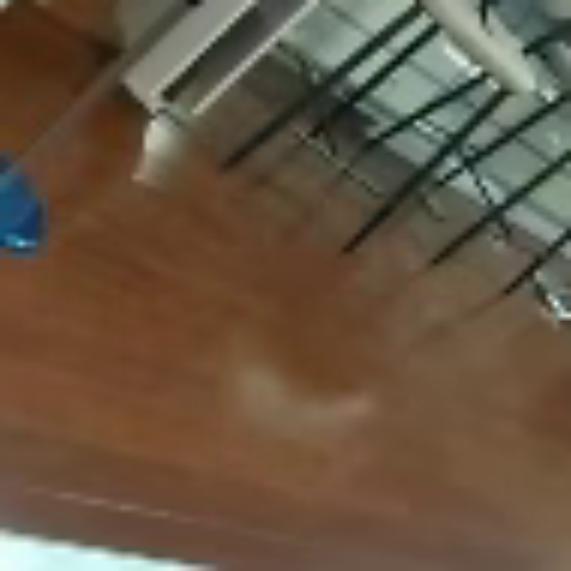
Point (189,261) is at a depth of 3.27 m.
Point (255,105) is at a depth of 4.21 m.
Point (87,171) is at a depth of 3.14 m.
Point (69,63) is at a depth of 3.37 m.
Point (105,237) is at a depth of 3.02 m.
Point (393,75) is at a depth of 4.58 m.
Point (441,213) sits 5.03 m from the camera.
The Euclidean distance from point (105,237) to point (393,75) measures 1.81 m.
